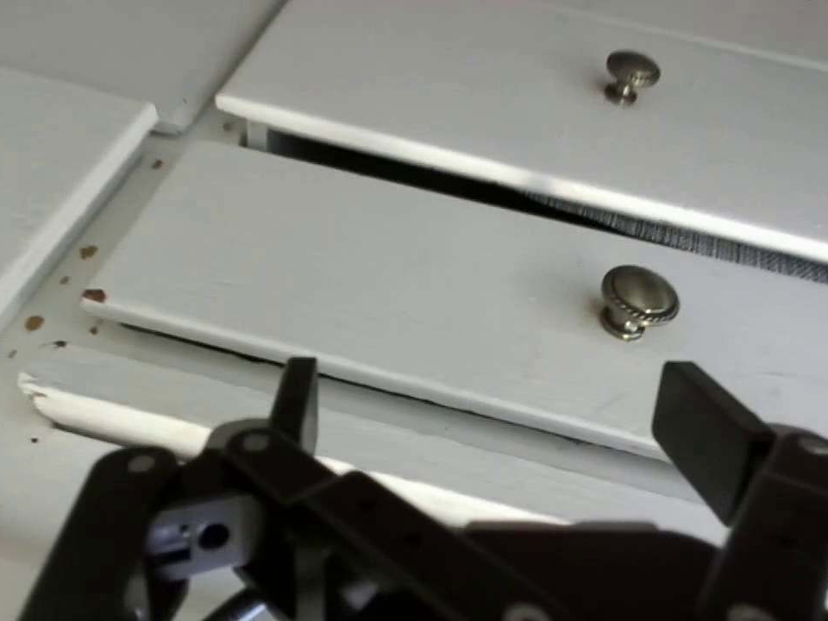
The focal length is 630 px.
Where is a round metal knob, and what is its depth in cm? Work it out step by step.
Position in the image: (640, 294)
Edges: (605, 303), (679, 303)
Size in pixels = 679 − 605 = 74 px
Real size ≈ 2.8 cm
Depth = focal length × real size ÷ size in pixels = 630 × 2.8 ÷ 74 = 23.8 cm
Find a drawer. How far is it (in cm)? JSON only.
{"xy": [283, 260], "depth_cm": 25.2}
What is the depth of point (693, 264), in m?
0.279
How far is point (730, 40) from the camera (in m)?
0.430
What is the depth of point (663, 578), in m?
0.086
